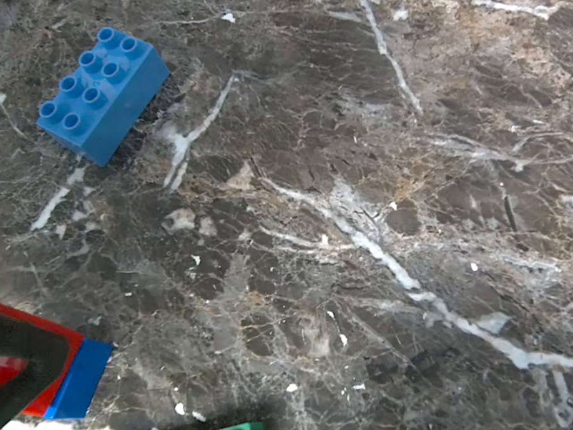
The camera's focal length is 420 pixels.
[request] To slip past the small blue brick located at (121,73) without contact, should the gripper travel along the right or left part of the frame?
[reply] right
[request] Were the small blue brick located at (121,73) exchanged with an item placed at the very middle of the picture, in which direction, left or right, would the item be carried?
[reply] left
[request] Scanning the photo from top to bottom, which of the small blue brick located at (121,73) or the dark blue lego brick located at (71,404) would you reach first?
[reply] the small blue brick
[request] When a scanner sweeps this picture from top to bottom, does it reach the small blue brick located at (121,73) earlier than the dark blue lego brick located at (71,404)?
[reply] yes
